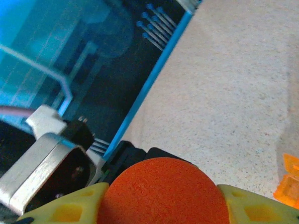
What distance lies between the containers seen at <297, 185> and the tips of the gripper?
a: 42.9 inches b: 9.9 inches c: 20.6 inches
b
